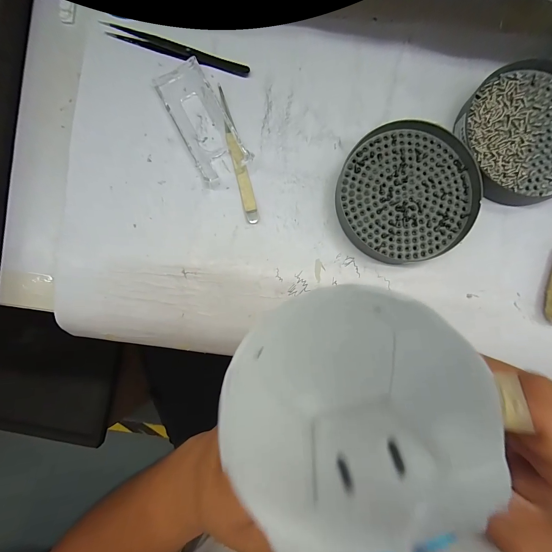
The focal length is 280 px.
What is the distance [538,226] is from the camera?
246 millimetres

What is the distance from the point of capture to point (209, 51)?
0.263m

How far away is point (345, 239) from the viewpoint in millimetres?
246

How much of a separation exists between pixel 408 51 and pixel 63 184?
326mm

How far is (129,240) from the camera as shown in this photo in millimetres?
248

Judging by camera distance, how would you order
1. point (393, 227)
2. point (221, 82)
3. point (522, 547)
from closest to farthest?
point (522, 547)
point (393, 227)
point (221, 82)

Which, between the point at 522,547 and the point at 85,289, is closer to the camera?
the point at 522,547

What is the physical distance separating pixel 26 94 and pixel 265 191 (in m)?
0.238

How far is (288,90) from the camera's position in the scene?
0.856 ft

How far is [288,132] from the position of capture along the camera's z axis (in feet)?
0.843

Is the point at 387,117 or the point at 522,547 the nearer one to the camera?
the point at 522,547

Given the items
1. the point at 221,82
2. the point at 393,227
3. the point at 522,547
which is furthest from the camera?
the point at 221,82

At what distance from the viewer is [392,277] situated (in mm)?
241

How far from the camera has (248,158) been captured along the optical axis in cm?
25.4

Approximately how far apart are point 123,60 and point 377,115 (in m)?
0.235

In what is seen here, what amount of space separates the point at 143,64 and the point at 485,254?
13.79 inches

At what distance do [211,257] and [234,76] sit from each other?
16.4 cm

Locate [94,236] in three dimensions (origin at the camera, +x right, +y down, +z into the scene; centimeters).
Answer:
(-16.0, -3.4, 25.2)

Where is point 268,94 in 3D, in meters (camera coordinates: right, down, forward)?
(-0.007, -0.161, 0.261)

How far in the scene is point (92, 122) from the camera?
264 millimetres

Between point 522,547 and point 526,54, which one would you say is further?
point 526,54

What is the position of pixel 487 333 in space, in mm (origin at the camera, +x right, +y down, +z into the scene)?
(179, 49, 229)

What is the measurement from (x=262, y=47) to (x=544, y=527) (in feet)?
1.185
